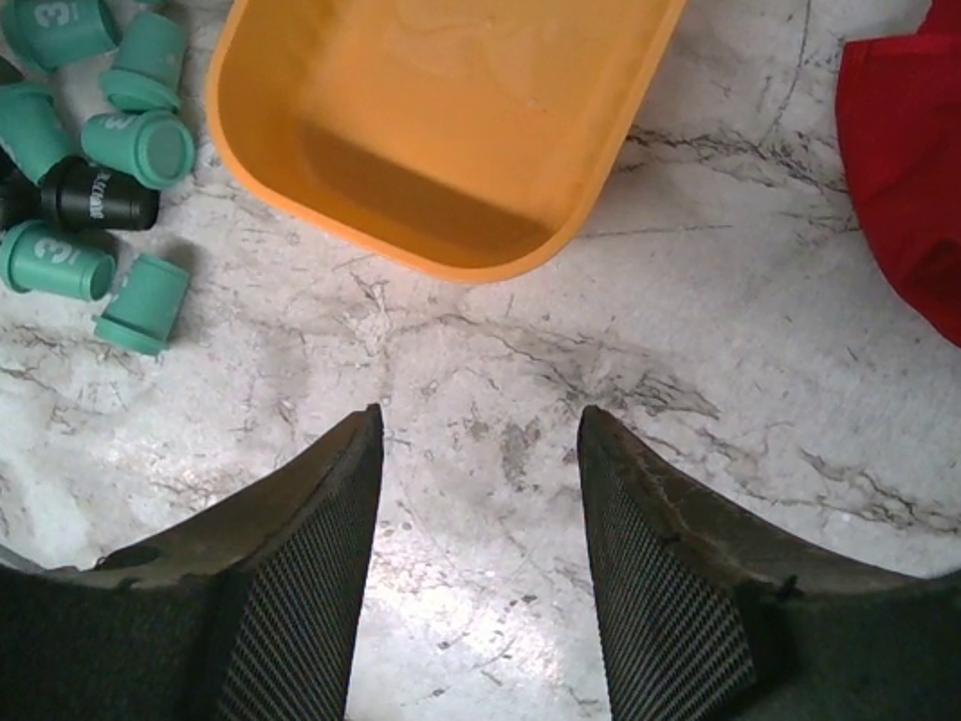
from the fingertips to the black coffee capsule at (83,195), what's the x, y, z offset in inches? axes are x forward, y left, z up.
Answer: (6.9, 7.2, 3.4)
